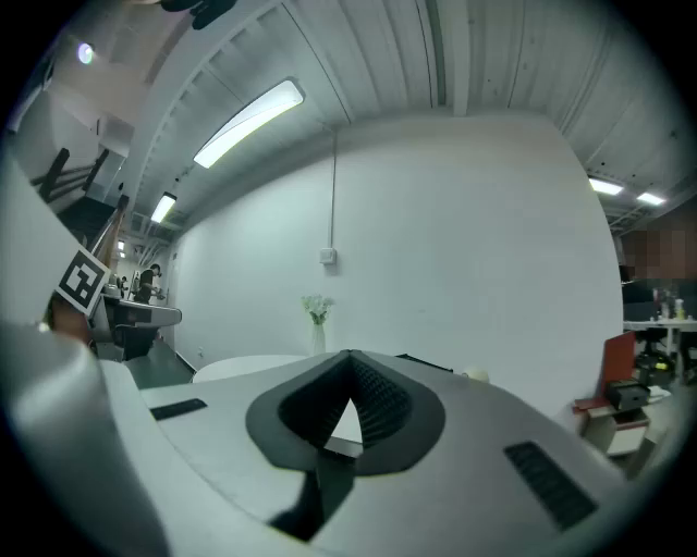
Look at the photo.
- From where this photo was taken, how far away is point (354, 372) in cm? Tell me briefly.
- Its depth is about 9.8 cm.
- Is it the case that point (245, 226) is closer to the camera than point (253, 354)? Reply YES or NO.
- NO
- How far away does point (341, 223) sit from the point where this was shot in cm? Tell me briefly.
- The camera is 101.9 cm from point (341, 223).
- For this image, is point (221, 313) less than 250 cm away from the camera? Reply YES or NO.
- YES
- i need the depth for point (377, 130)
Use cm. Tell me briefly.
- Its depth is about 106.8 cm.
